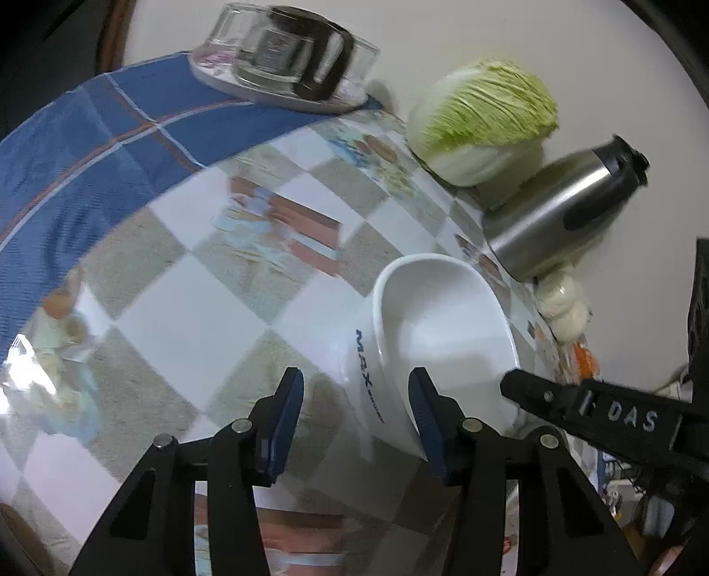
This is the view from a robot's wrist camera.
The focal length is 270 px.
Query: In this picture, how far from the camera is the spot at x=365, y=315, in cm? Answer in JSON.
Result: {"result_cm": 11.4}
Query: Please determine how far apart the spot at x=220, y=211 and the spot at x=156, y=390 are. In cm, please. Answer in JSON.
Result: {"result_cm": 11.5}
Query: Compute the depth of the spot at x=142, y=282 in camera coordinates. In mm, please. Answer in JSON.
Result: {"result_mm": 114}
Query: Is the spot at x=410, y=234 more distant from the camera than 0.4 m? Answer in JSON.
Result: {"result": false}
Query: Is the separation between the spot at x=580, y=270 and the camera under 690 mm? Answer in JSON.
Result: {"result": true}
